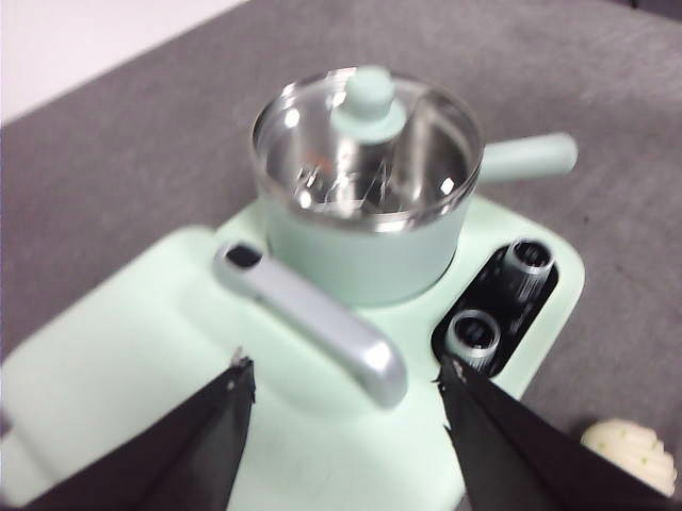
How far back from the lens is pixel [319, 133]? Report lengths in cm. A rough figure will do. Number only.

37

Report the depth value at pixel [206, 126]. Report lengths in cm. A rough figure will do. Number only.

58

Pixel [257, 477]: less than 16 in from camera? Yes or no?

yes

